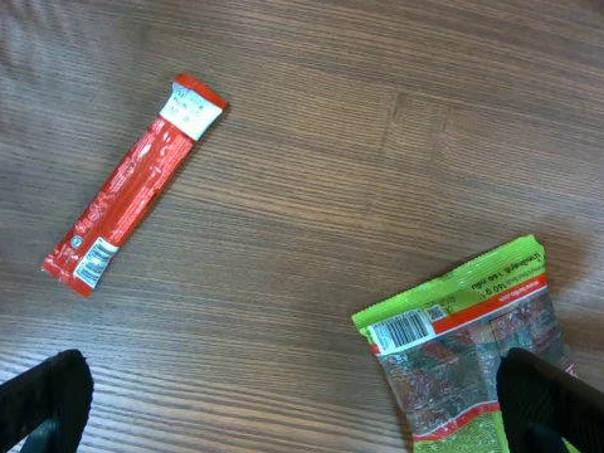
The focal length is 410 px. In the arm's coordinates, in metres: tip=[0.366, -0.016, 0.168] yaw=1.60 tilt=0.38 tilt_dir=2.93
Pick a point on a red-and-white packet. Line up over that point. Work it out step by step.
Red-and-white packet: pixel (76, 263)
Spot straight below the gripper: (269, 254)
Offset right in the image ≈ -0.121 m
Offset up in the image ≈ -0.003 m
Image right, in the arm's axes = (cos(yaw), sin(yaw)) = (cos(1.60), sin(1.60)) = (-0.029, 1.000)
Image up, in the arm's axes = (-sin(yaw), cos(yaw)) = (-1.000, -0.029)
Move = offset right × image right + offset up × image up = -0.121 × (-0.029, 1.000) + (-0.003) × (-1.000, -0.029) = (0.007, -0.121) m
Goal = tip + move = (0.366, -0.016) + (0.007, -0.121) = (0.373, -0.137) m
Length of the move = √(0.007² + (-0.121)²) = 0.121 m
Lined up before moving (within 0.02 m)? 0.121 ≥ 0.02, so no
